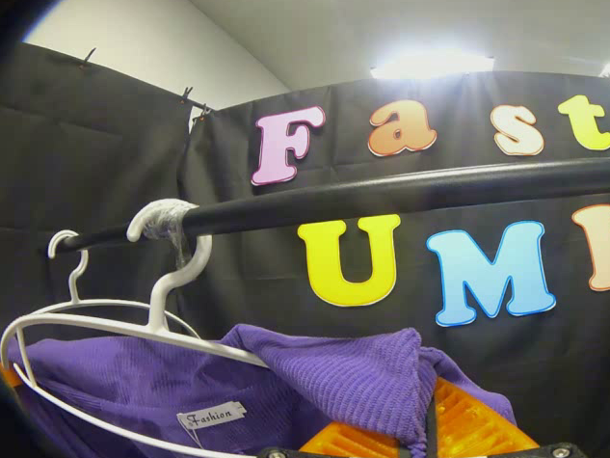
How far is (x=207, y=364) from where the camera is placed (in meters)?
0.201

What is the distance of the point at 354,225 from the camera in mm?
922

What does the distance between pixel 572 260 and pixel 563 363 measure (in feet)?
1.177

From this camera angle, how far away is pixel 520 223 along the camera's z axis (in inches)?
27.59

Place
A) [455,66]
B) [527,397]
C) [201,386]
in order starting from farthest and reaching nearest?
[455,66] > [527,397] > [201,386]

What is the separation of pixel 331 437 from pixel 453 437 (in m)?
0.042

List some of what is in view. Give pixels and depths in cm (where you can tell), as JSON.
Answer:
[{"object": "black rail", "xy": [473, 182]}, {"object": "purple sweater", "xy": [367, 375], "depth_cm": 11.6}]

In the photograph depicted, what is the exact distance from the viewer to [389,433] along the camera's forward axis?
81mm

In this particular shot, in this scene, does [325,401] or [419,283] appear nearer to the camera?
[325,401]

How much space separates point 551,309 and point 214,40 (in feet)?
9.755

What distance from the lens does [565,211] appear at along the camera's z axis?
25.82 inches

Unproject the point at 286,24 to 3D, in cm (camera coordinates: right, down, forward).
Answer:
(-35.0, -187.6, 205.0)

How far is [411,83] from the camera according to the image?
0.976 metres

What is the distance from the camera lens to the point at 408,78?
0.985 metres

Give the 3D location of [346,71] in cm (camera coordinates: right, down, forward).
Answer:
(27.5, -174.8, 268.2)

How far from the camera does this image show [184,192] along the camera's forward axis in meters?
1.246

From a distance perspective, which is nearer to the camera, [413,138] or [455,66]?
[413,138]

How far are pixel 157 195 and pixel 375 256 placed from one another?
3.286 ft
